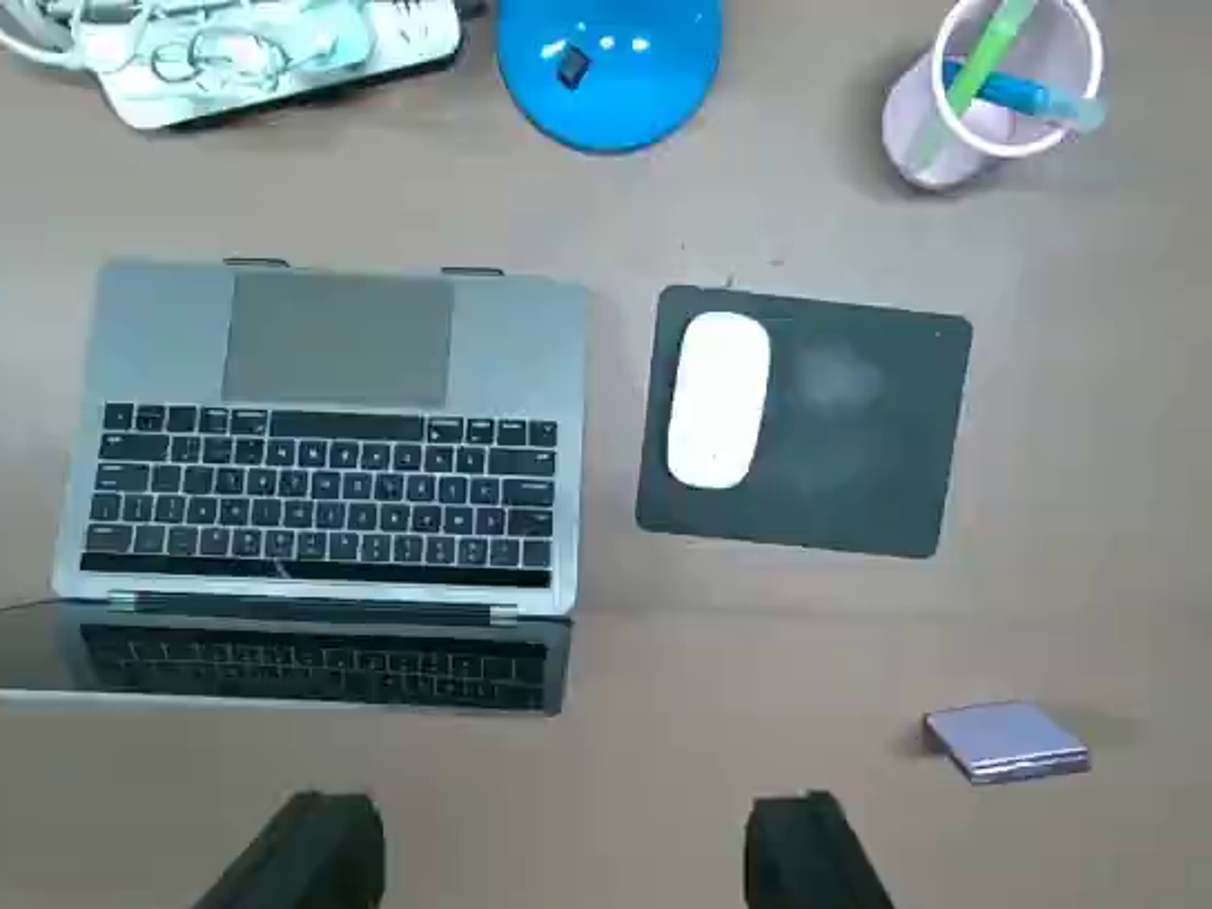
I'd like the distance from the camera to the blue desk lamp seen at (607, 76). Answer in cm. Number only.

53.2

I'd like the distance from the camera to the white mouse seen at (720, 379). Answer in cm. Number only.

54.6

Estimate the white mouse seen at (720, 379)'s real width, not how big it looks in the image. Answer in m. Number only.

0.058

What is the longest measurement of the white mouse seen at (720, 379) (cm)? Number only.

11.3

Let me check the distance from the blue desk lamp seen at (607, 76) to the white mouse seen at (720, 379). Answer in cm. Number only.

20.0

